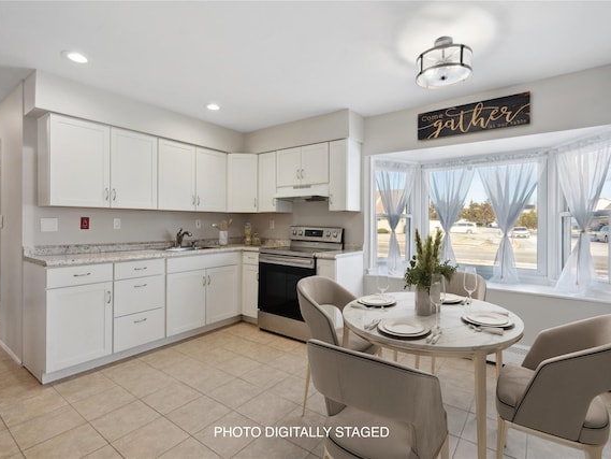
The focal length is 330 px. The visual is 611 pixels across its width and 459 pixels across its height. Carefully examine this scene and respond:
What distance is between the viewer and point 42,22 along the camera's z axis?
199cm

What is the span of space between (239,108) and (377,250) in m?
2.24

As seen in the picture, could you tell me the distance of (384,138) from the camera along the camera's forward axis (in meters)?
3.64

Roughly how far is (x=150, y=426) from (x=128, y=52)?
2.52 metres

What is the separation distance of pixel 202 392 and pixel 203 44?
8.12 feet

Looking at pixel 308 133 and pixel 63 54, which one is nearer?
pixel 63 54

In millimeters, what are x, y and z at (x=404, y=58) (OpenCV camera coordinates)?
(723, -1250, 2415)

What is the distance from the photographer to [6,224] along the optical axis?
3.08 metres

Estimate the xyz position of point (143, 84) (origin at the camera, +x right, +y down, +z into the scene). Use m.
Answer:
(-1.43, -1.28, 2.89)

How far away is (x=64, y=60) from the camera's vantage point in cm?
245

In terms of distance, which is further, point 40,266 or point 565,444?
point 40,266

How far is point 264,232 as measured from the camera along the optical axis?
4.69 metres

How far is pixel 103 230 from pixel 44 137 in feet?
3.35

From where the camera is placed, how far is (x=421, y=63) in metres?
2.18

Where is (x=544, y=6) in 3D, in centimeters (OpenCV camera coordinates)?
(133, -123, 184)

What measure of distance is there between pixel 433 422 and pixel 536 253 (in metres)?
2.90

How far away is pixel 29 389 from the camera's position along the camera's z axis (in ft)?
7.96

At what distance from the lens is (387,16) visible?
193 cm

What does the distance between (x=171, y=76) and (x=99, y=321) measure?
7.05ft

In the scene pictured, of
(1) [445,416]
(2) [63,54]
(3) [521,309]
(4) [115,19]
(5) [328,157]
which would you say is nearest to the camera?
(1) [445,416]

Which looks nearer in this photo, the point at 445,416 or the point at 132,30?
the point at 445,416

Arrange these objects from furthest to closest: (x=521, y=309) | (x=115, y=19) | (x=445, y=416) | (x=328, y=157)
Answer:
1. (x=328, y=157)
2. (x=521, y=309)
3. (x=115, y=19)
4. (x=445, y=416)

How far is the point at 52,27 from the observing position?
2.04 meters
